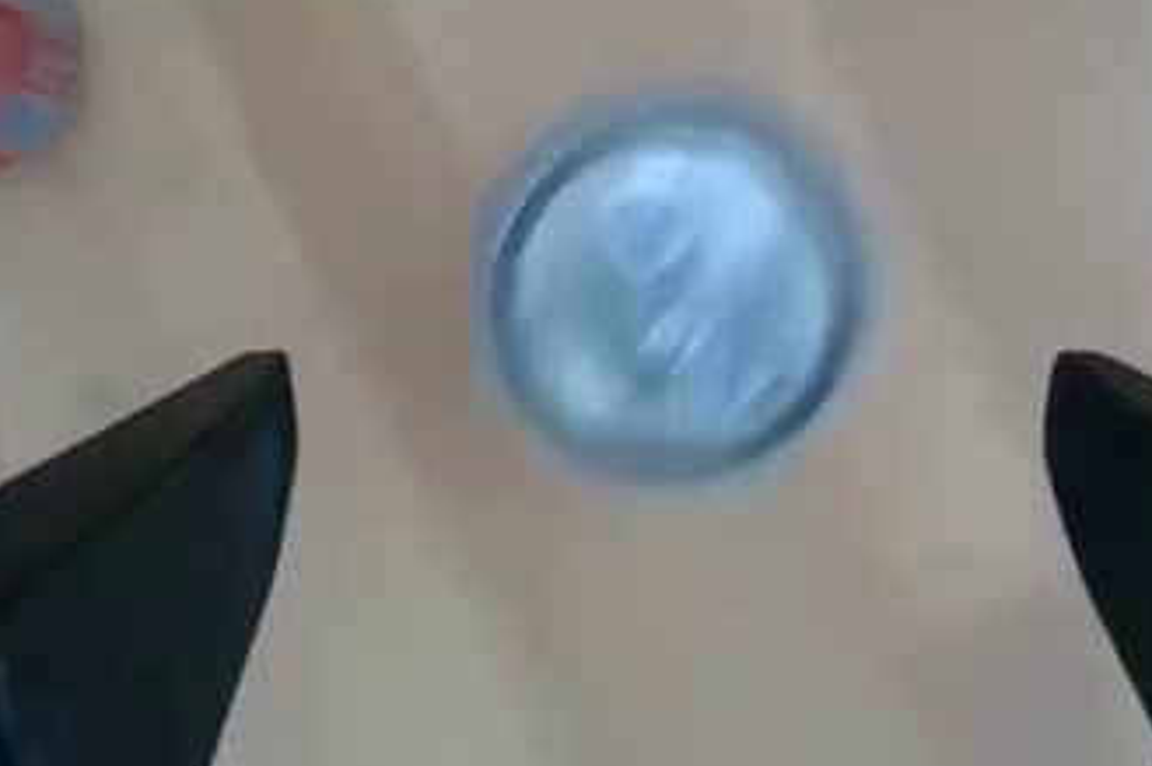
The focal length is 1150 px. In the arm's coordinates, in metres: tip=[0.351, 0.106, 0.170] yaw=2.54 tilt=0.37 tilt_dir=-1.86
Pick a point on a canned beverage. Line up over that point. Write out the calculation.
Canned beverage: at (670, 278)
Spot straight below the gripper: (707, 292)
Gap right in the image: about -0.009 m
Gap up in the image: about 0.003 m
Image right, in the arm's axes = (cos(yaw), sin(yaw)) = (cos(2.54), sin(2.54)) = (-0.824, 0.566)
Image up, in the arm's axes = (-sin(yaw), cos(yaw)) = (-0.566, -0.824)
Move = gap right * image right + gap up * image up = -0.009 * (-0.824, 0.566) + 0.003 * (-0.566, -0.824) = (0.006, -0.008) m
Goal = tip + move = (0.351, 0.106) + (0.006, -0.008) = (0.357, 0.098) m
Distance to move = sqrt(0.006^2 + (-0.008)^2) = 0.010 m
Lined up to begin with (within 0.02 m)? 0.010 < 0.02, so yes
